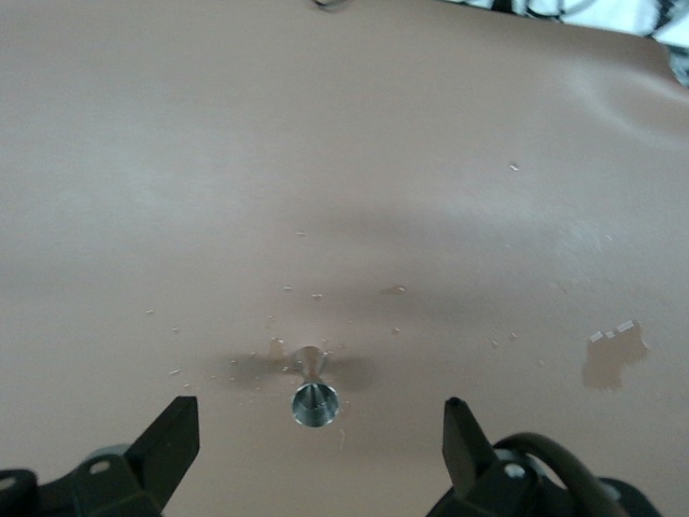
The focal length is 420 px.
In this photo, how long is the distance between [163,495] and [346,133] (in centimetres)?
43.6

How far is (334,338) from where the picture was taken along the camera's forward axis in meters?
0.528

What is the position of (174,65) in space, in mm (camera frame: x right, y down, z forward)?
(-190, -217, 455)

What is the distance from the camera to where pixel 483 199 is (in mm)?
531

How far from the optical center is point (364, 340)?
534 mm

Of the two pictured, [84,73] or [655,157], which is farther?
[655,157]

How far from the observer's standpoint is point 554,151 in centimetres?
53.6

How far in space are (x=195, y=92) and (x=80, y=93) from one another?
120 millimetres

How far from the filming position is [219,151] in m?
0.475

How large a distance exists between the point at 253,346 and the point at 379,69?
14.35 inches

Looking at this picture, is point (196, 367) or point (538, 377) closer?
point (196, 367)

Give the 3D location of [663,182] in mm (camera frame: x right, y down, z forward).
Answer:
(433, -110, 567)

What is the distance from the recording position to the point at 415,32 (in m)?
0.488

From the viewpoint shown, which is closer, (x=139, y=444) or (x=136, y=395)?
(x=139, y=444)

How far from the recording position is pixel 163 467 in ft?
0.405

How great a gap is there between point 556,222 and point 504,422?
0.286 metres

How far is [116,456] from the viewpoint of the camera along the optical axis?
0.109m
